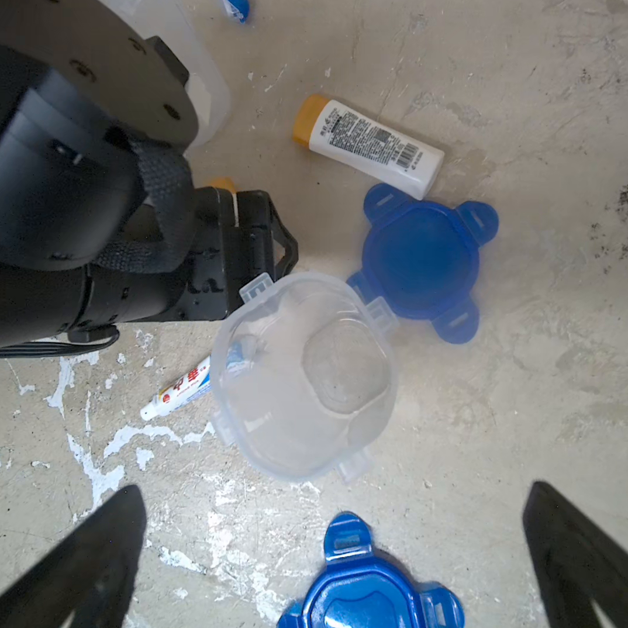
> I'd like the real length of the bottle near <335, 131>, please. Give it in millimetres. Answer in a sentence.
In real life, the bottle near <335, 131> is about 119 mm long.
